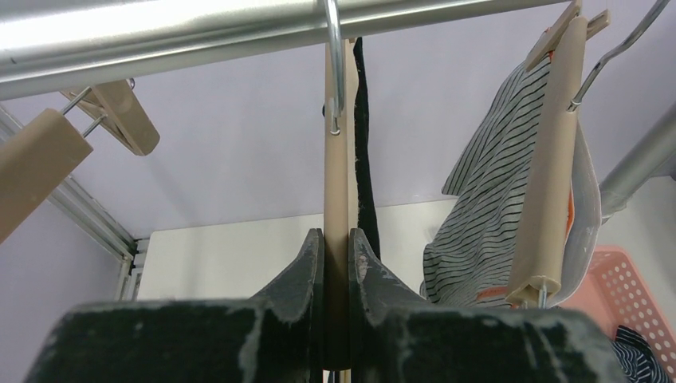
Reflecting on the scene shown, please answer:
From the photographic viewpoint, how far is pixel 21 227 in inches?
17.80

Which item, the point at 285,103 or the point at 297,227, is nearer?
the point at 285,103

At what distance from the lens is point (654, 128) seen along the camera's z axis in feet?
0.709

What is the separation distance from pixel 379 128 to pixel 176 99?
0.286m

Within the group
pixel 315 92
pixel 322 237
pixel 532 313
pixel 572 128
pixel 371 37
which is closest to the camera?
pixel 532 313

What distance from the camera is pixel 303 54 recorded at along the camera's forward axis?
0.419 metres

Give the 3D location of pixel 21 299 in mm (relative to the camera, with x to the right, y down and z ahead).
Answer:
(-417, 139, 443)

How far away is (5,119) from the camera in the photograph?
0.416m

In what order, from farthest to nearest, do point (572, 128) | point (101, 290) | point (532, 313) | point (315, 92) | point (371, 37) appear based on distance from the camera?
point (101, 290) > point (315, 92) > point (371, 37) > point (572, 128) > point (532, 313)

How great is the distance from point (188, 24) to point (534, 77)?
19.7 centimetres

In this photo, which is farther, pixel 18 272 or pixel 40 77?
pixel 18 272

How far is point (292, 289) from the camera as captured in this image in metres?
0.085

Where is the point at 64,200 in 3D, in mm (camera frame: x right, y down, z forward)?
(-421, 12, 515)

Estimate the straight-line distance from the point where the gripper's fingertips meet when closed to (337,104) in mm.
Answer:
57

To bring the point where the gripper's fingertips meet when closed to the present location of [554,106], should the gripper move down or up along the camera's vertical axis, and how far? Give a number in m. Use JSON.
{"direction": "up", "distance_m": 0.064}

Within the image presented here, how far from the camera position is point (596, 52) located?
1.563ft

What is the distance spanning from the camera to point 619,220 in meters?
0.679

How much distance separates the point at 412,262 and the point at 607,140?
16.75 inches

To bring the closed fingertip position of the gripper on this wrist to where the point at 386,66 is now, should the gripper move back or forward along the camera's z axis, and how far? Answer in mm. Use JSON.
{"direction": "forward", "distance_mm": 298}

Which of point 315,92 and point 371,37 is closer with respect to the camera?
point 371,37

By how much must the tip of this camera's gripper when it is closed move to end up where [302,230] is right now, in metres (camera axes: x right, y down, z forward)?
(-0.077, 0.055, 0.512)

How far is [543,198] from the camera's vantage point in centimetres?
15.7

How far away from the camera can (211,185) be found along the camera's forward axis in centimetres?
58.0

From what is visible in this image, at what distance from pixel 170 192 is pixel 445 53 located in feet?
1.577

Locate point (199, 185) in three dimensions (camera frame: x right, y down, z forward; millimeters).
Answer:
(-241, -12, 576)

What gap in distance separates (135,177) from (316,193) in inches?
11.65

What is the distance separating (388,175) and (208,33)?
50.7 cm
